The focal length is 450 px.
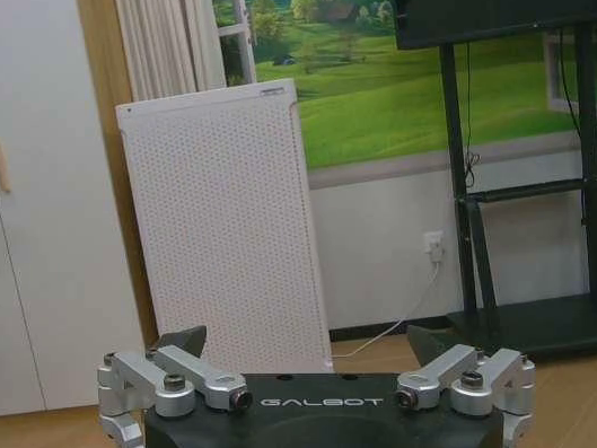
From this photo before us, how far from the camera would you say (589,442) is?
1132 mm

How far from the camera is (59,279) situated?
145.7 centimetres

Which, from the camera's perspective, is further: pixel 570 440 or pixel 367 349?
pixel 367 349

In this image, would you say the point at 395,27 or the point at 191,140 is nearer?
the point at 191,140

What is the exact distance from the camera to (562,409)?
50.51 inches

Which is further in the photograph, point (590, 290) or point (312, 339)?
point (590, 290)

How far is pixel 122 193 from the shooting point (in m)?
1.462

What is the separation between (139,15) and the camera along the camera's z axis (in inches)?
65.88

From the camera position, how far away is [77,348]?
148.9 cm

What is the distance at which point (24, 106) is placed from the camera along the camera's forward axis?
1385 mm

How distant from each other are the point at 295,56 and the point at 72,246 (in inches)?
44.41

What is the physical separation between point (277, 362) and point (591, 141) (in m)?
1.465

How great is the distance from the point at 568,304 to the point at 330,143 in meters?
1.171

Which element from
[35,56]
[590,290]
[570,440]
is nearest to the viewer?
[570,440]

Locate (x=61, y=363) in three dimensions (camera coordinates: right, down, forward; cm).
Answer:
(-82.3, 48.7, 149.7)

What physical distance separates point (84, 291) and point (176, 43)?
97.5 cm

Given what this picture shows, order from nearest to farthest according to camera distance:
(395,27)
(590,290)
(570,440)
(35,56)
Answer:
(570,440) < (35,56) < (395,27) < (590,290)

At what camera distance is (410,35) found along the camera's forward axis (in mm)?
1567

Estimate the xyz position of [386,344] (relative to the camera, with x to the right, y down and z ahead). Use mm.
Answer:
(372, 514, 1882)

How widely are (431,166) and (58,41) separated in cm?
144.5

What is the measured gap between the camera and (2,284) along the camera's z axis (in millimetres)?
1462

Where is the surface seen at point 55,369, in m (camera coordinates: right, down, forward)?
(-0.845, 0.508, 1.500)

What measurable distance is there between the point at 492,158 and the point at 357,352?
98.7 cm
